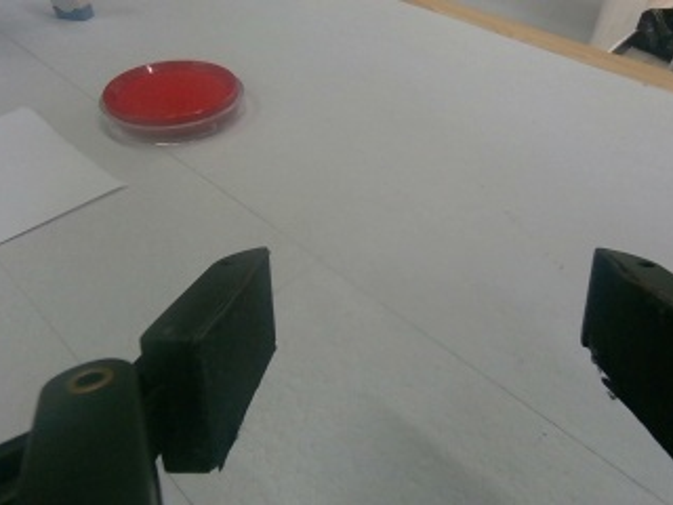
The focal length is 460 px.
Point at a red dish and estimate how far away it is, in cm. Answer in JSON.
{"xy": [167, 93], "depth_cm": 26.6}
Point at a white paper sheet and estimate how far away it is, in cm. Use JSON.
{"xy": [19, 175], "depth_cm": 22.3}
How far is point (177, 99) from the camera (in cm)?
26.1
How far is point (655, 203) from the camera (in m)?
0.241
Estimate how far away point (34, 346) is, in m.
0.159
